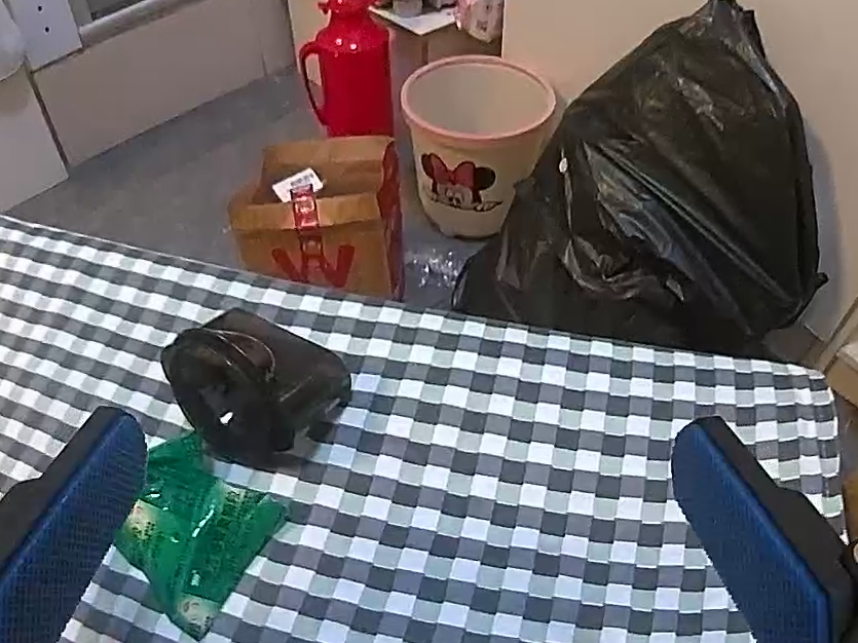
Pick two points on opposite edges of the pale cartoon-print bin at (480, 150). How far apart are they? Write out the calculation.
Physical size ≈ 28.9 cm
Edge pixels: (422, 214), (503, 59)
Size in pixels = √((503 - 422)² + (214 - 59)²) = 175 px
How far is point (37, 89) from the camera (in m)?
1.10
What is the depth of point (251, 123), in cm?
132.8
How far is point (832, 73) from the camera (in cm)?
58.4
